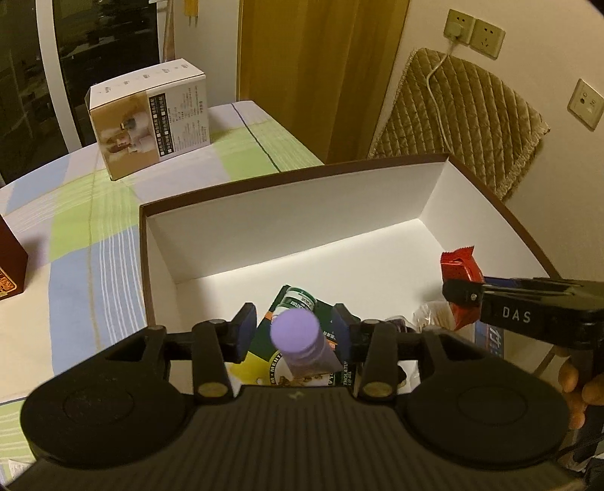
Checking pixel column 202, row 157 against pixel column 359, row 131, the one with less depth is pixel column 202, row 157.
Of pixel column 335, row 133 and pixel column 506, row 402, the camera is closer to pixel column 506, row 402.
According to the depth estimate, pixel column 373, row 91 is 78.5 centimetres from the camera.
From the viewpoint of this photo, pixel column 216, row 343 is 8.6 centimetres away.
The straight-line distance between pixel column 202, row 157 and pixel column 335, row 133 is 53.1 centimetres.
